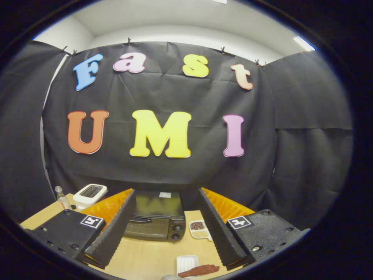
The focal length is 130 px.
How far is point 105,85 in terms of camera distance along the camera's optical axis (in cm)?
61.3

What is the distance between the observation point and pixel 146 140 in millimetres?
686

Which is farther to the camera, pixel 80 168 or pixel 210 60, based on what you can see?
pixel 210 60

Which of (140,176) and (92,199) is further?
(140,176)

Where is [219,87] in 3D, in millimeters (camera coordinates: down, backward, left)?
(-423, -784, -242)

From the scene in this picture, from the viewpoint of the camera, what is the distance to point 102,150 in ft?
1.996

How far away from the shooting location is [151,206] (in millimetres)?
382

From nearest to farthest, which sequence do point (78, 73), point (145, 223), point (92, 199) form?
1. point (145, 223)
2. point (92, 199)
3. point (78, 73)

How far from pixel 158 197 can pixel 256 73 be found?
1.313 meters

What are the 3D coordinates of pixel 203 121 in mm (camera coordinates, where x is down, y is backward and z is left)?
(-128, -754, -107)

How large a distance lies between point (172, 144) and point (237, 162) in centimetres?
44.2

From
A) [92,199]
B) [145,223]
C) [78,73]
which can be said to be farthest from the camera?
[78,73]

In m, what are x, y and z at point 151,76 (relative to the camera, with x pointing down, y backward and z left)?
(-0.477, -0.690, 0.212)

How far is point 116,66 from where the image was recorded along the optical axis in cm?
62.1

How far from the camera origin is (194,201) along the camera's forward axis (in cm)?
70.7

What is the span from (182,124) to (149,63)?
1.839 feet

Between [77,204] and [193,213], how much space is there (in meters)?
0.615

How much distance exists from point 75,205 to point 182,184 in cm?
59.8

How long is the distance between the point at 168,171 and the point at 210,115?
0.461m

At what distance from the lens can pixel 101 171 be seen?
0.595 m

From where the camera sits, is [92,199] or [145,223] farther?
[92,199]

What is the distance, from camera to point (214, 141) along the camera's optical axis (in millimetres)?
749

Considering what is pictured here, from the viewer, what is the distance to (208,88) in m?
0.774
